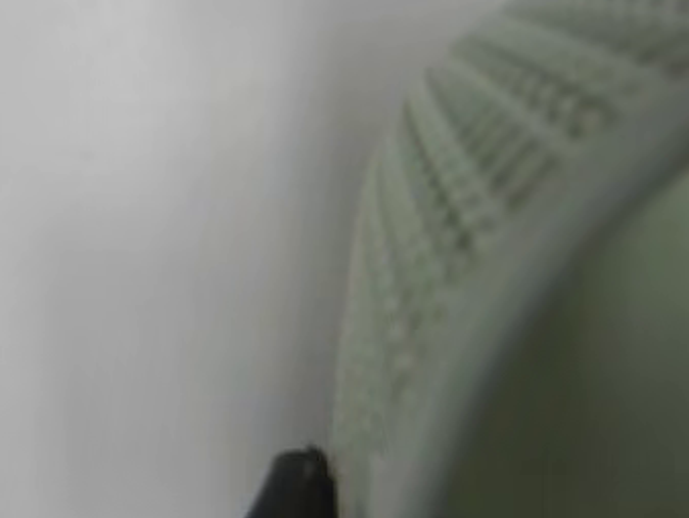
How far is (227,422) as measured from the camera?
0.699ft

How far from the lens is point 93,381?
0.689 ft

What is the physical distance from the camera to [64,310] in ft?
0.675

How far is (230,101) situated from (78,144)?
0.031 m

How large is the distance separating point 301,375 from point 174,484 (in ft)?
0.122

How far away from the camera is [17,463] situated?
0.702 feet

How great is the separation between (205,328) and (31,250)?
3.8 centimetres

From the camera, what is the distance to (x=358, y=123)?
198 millimetres

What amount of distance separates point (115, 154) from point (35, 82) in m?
0.020

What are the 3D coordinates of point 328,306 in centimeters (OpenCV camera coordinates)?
(-0.3, 1.0, 20.7)

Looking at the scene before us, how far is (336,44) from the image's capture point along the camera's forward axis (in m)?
0.194

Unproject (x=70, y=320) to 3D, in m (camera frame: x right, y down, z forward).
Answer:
(-0.057, 0.013, 0.206)

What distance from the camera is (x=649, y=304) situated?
20.0 cm

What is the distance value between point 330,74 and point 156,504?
99 mm

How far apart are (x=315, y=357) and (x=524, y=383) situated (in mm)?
43

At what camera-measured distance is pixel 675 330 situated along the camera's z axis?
0.203 m

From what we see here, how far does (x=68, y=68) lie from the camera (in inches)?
7.61

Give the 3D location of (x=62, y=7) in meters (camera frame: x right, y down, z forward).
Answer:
(-0.054, -0.048, 0.190)
